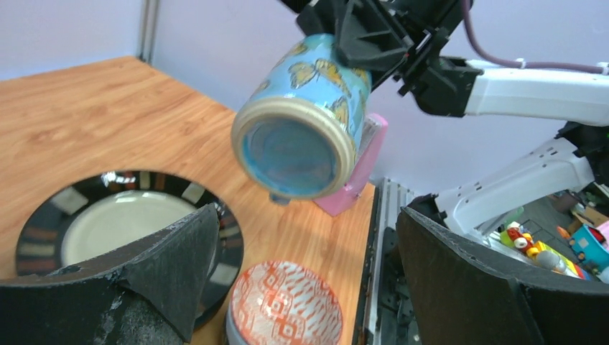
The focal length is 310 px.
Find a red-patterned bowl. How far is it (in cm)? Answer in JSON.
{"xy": [284, 302], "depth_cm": 35.9}
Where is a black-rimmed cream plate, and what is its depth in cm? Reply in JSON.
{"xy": [119, 205], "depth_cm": 38.5}
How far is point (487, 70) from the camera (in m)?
0.359
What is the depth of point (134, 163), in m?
0.511
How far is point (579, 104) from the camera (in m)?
0.365
